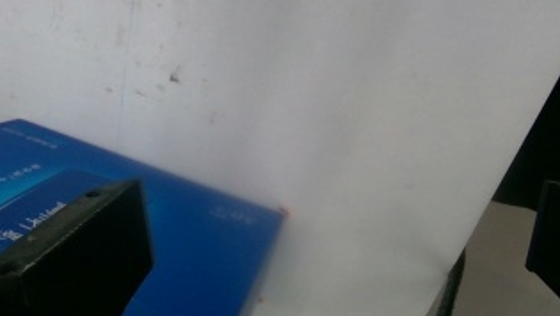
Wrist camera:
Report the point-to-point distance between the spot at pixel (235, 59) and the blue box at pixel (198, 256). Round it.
They're about 14 cm apart.

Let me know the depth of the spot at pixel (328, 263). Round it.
Depth: 33 cm.

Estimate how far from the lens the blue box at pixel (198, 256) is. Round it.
Somewhere near 24 cm.

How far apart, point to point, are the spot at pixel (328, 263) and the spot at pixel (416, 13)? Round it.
They're about 21 cm apart.

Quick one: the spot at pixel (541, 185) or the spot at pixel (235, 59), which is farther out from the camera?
I think the spot at pixel (541, 185).

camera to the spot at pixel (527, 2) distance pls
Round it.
24 cm, roughly.

